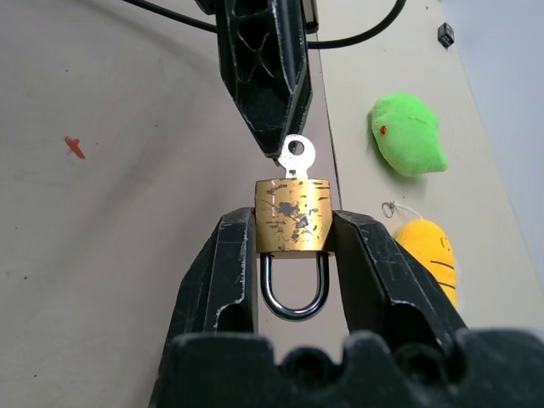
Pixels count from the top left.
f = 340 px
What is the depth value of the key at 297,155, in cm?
about 11.1 cm
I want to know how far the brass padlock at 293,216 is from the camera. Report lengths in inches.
about 3.9 in
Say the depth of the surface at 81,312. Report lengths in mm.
about 168 mm
